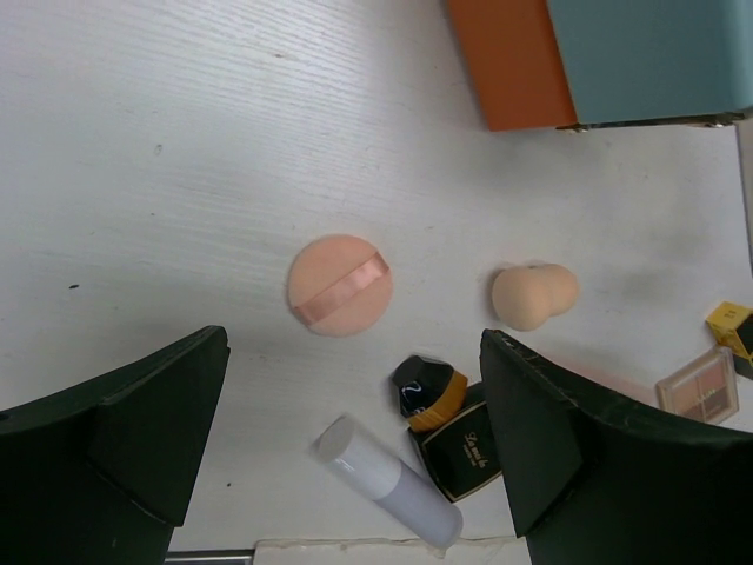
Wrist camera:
Would a gripper entering from the left border of the photo reach the palette sooner than one entering from the right border? Answer: no
Does the palette come after or before the image centre in a right-to-left scan? Answer: before
